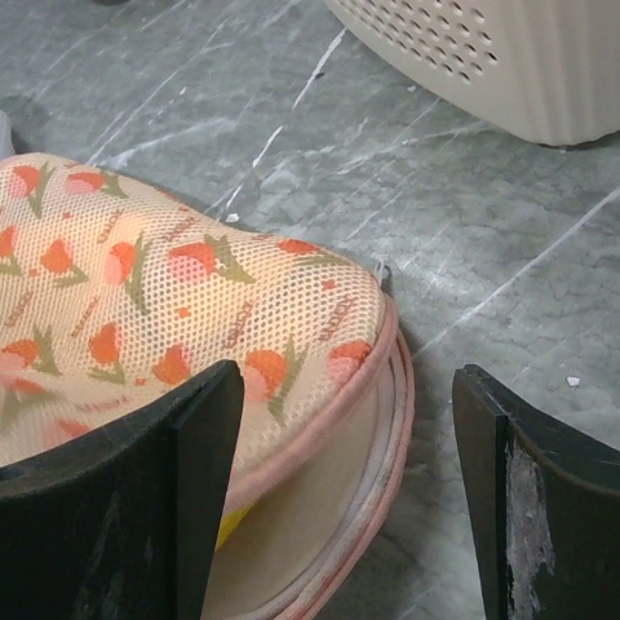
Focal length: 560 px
fingertip-to-basket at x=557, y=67 lateral offset (millimetres; positive means right)	+73
the basket distance along gripper axis (millimetres)	113
